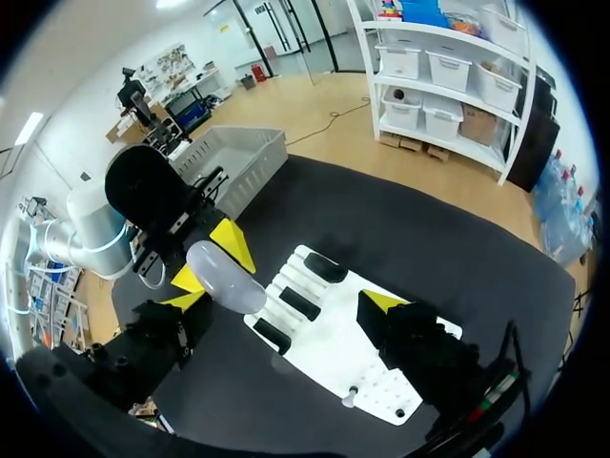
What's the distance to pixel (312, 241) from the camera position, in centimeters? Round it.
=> 33 centimeters or so.
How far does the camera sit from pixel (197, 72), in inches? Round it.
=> Looks like 116 inches.
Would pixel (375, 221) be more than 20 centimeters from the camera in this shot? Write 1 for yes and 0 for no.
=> 1
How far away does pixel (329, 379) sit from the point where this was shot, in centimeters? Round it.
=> Approximately 20 centimeters.
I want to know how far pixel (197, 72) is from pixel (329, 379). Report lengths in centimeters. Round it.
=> I'd say 471 centimeters.
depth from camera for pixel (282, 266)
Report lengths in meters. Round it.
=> That's 0.33 meters.
